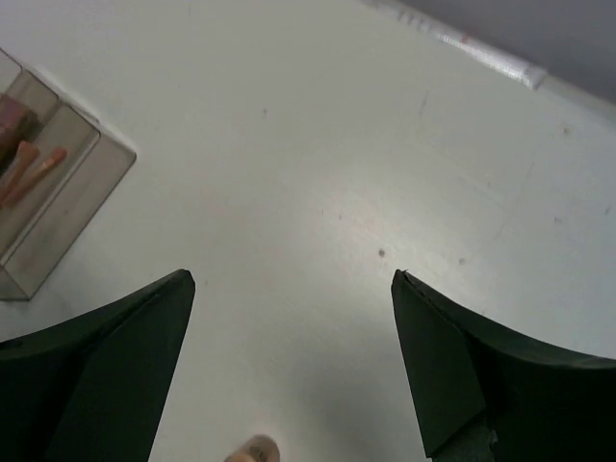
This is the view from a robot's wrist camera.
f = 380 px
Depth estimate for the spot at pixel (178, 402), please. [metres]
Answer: Roughly 0.388 metres.
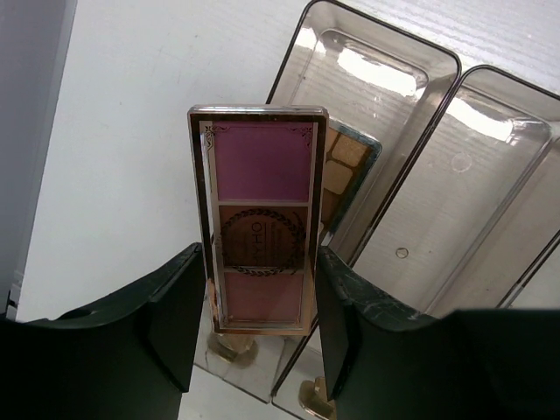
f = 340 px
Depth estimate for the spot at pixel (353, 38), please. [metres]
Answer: Roughly 0.209 metres.
